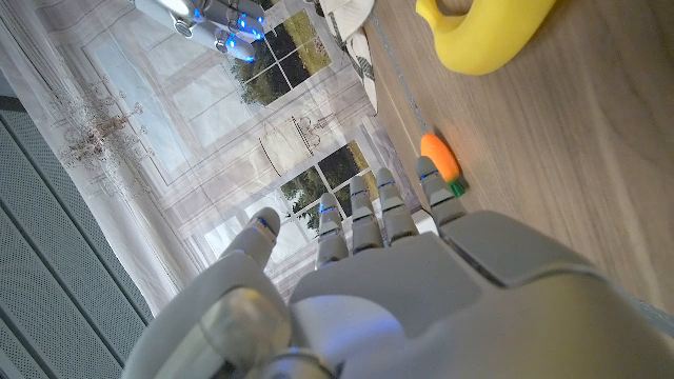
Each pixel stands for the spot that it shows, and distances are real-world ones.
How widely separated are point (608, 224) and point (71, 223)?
73.46 inches

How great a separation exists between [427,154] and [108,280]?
1.661 metres

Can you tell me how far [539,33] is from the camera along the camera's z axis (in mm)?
136

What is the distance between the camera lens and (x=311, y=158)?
64.2 cm

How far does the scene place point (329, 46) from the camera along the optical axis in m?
0.619

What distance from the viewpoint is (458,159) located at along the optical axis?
308mm

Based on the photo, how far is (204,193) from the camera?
65.4 cm

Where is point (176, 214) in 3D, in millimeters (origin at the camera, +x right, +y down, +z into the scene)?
(-444, 49, 669)

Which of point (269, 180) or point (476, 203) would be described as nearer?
point (476, 203)

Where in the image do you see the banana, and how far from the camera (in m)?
(487, 34), 0.129 m

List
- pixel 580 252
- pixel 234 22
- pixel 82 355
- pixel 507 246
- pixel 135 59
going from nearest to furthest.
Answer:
pixel 507 246 < pixel 580 252 < pixel 234 22 < pixel 135 59 < pixel 82 355

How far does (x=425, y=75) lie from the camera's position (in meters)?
0.285

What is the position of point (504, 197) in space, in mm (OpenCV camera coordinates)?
(185, 2, 250)

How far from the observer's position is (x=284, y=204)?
0.654 meters

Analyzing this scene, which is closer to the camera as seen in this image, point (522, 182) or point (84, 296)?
point (522, 182)

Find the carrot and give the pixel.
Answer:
[439, 158]

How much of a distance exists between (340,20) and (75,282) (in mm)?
1587

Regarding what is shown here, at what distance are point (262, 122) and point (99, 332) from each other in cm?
130.6

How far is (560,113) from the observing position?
14.7cm
